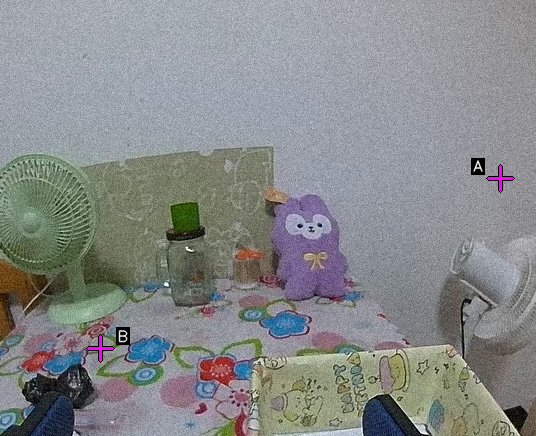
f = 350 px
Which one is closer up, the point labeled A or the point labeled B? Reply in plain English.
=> The point labeled B is nearer.
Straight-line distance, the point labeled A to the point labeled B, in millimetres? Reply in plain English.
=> Roughly 1027 mm in a straight line.
